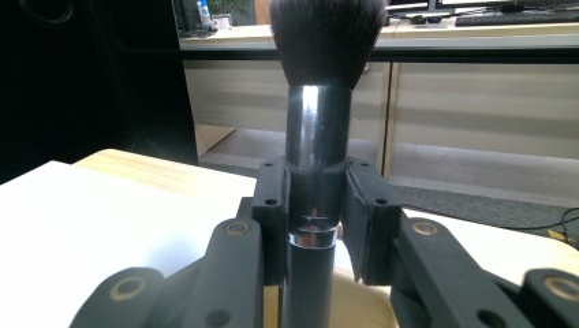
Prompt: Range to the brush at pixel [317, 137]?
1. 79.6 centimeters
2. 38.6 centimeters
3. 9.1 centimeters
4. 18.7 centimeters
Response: 3

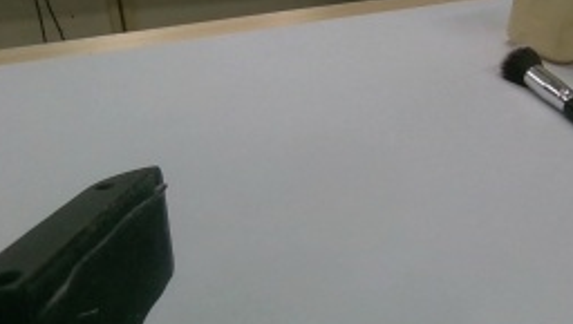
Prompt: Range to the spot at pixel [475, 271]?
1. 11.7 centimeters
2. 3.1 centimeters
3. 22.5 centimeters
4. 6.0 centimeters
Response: 3

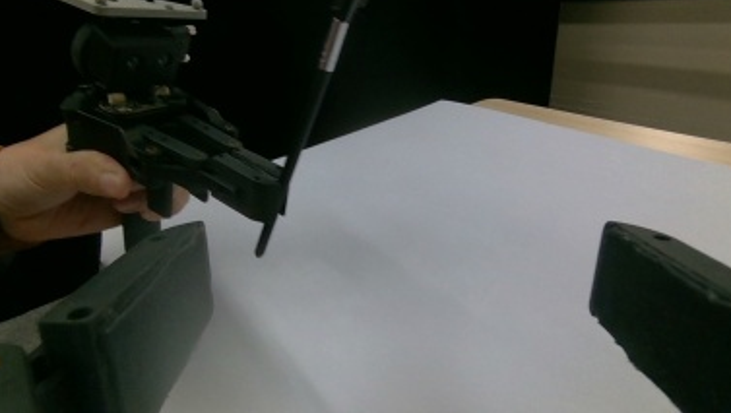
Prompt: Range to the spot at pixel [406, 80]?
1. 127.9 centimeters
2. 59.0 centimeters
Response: 1

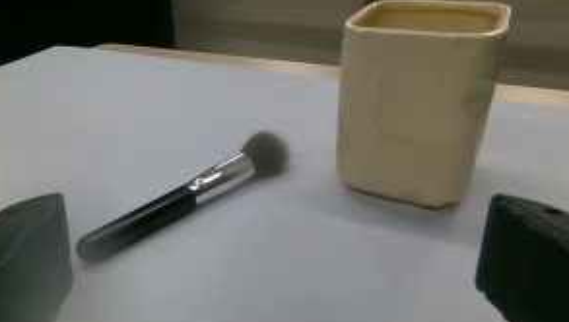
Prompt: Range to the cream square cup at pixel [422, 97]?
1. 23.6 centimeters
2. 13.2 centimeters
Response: 1

